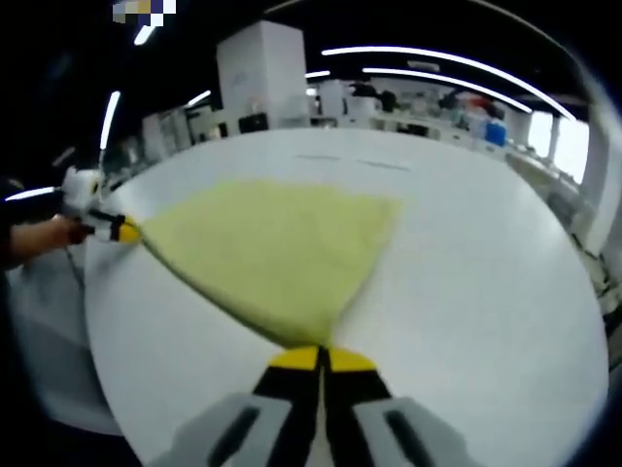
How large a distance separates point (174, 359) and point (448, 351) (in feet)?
0.673

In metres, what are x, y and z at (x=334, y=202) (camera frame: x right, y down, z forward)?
(0.022, -0.067, 0.268)

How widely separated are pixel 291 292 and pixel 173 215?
29.1 centimetres

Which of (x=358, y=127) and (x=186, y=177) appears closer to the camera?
(x=186, y=177)

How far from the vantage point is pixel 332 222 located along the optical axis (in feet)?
0.757

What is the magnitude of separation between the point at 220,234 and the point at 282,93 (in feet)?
10.068

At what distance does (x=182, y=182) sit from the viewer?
1.593ft

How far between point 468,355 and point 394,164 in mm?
415

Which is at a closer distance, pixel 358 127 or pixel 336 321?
pixel 336 321

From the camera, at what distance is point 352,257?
18.4cm

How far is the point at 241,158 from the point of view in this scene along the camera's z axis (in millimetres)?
581

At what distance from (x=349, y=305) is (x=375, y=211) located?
0.143 m

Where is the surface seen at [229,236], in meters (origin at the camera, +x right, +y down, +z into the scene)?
(-0.102, -0.019, 0.222)

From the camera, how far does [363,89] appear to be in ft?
10.102

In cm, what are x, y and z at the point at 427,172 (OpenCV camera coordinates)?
(23.6, -17.4, 37.4)

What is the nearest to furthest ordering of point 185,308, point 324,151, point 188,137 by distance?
1. point 185,308
2. point 324,151
3. point 188,137

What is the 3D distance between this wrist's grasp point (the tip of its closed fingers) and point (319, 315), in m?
0.018

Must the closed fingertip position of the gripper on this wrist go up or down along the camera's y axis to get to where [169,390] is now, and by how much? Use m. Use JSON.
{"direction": "down", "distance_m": 0.046}

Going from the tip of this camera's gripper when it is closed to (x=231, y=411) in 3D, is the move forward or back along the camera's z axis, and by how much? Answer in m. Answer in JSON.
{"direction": "back", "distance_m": 0.079}

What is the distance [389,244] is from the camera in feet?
0.659

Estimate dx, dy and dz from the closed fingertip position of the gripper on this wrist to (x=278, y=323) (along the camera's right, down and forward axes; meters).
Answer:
(-0.039, -0.007, 0.006)

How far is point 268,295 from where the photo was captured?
0.152m

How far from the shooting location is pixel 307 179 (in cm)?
35.6

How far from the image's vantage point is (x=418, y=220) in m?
0.233

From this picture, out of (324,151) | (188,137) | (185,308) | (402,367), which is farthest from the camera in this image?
(188,137)

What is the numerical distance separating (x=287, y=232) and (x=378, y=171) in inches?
10.26
